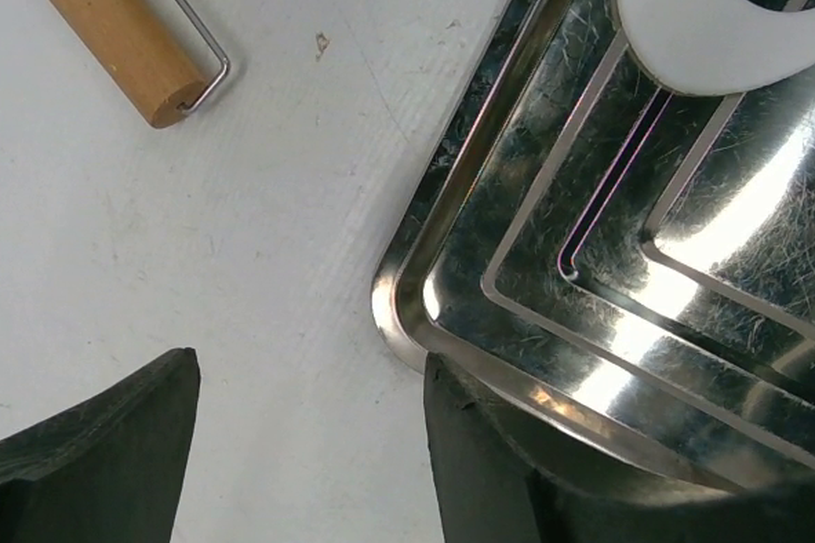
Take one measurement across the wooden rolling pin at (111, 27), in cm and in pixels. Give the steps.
Physical span ≈ 3.0 cm
Opposite edges: (88, 46), (144, 1)
Span in pixels = √((144 - 88)² + (46 - 1)²) = 72 px
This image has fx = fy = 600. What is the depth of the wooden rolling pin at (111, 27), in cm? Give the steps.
Depth = focal length · physical span / span in pixels = 600 · 3.0 / 72 = 25.0 cm
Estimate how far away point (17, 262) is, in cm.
31.9
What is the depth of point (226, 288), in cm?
28.8
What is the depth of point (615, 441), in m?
0.251
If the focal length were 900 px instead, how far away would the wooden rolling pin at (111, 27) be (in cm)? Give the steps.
Depth = focal length · physical span / span in pixels = 900 · 3.0 / 72 = 37.5 cm
